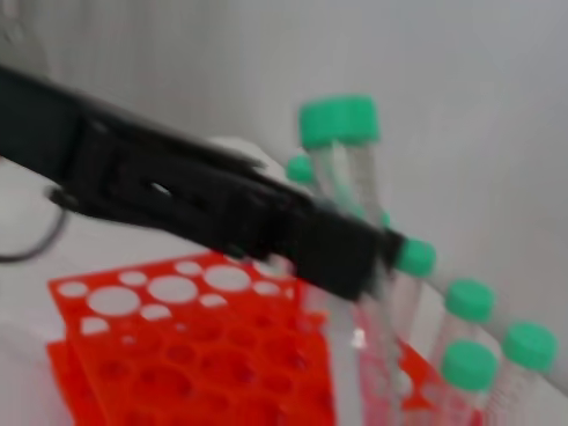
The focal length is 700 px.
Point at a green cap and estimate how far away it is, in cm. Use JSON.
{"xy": [530, 344], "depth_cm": 29.0}
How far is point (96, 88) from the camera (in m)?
1.172
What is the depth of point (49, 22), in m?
1.367
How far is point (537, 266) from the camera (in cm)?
46.7
